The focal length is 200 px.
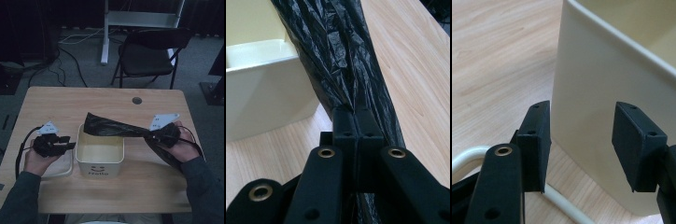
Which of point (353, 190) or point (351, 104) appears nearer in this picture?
point (353, 190)

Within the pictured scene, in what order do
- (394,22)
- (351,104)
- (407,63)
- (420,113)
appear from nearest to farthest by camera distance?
(351,104), (420,113), (407,63), (394,22)

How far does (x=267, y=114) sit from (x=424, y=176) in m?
0.179

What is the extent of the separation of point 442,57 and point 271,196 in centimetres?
43.8

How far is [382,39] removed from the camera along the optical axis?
0.385 metres

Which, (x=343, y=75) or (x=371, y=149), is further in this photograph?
(x=343, y=75)

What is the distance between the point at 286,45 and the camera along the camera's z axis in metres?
0.320

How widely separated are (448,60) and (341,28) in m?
0.350

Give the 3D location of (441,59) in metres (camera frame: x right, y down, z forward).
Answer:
(0.202, -0.103, 0.404)

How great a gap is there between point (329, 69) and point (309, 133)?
15.8 cm

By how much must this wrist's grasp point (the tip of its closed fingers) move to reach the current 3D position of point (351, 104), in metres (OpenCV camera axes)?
(0.004, -0.011, 0.005)

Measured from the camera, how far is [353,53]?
13.4 cm

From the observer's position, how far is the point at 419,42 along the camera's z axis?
410mm

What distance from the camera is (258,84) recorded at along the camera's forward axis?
15.3cm

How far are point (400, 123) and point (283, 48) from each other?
0.713 feet

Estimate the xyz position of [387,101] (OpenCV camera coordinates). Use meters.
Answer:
(0.033, -0.007, 0.135)

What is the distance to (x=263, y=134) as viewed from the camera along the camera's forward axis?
0.825 feet

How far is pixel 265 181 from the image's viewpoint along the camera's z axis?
61 millimetres

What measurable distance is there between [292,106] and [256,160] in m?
0.081

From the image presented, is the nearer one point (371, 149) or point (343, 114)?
point (371, 149)

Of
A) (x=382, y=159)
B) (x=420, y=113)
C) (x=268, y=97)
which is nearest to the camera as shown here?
(x=382, y=159)

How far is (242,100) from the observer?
6.41 inches

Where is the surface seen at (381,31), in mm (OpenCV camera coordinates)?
(84, -156, 395)

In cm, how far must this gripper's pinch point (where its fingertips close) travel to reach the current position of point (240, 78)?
8.0

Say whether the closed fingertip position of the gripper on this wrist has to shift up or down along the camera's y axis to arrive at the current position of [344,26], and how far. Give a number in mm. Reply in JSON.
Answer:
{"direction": "up", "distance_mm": 65}

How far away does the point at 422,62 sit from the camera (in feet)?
1.268

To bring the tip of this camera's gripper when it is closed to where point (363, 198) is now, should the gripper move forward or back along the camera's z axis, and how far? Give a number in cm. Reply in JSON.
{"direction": "back", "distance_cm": 2.6}
